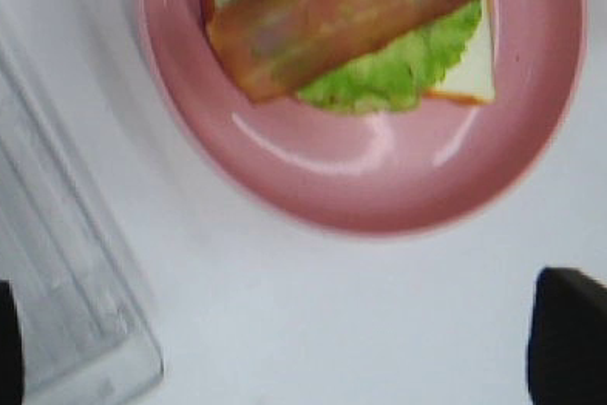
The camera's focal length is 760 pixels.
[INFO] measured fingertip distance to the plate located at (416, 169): 25 centimetres
